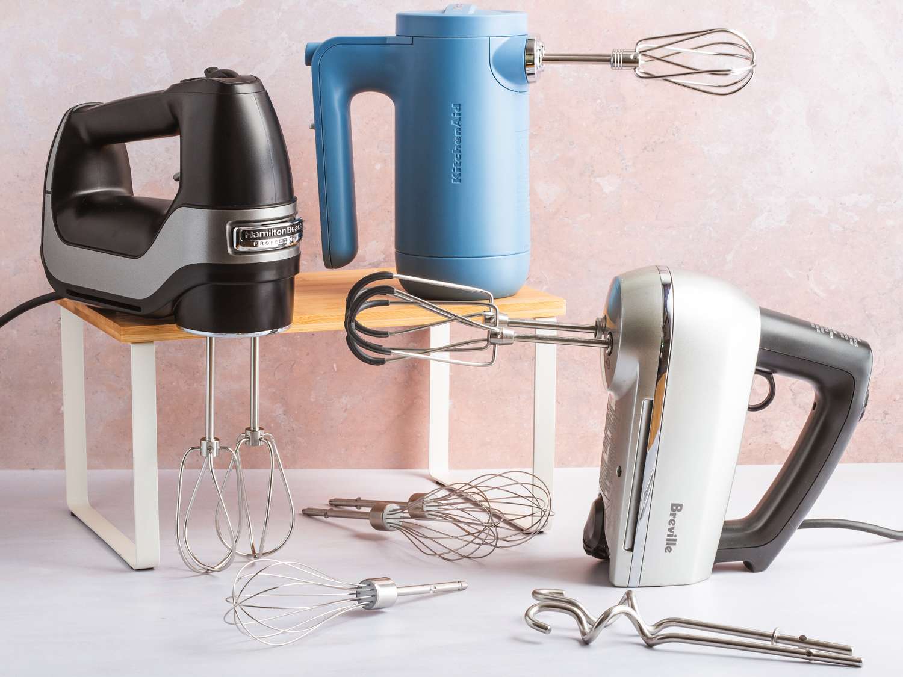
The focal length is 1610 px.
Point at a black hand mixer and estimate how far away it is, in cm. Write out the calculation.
Position in the image: (185, 248)
Endpoints: (153, 93), (250, 555)
Size in pixels = √((250 - 153)² + (555 - 93)²) = 472 px
Actual size ≈ 32.2 cm
Depth = focal length × actual size / size in pixels = 1610 × 32.2 / 472 = 109.8 cm
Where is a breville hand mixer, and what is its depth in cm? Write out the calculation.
Position in the image: (670, 411)
Endpoints: (354, 289), (896, 532)
Size in pixels = √((896 - 354)² + (532 - 289)²) = 594 px
Actual size ≈ 40.2 cm
Depth = focal length × actual size / size in pixels = 1610 × 40.2 / 594 = 109.0 cm
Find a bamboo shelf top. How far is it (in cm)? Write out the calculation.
Position in the image: (313, 312)
Endpoints: (61, 304), (563, 301)
Size in pixels = √((563 - 61)² + (304 - 301)²) = 502 px
Actual size ≈ 36.7 cm
Depth = focal length × actual size / size in pixels = 1610 × 36.7 / 502 = 117.7 cm
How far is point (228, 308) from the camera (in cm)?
108.6
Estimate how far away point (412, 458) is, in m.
1.440
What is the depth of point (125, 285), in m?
1.122
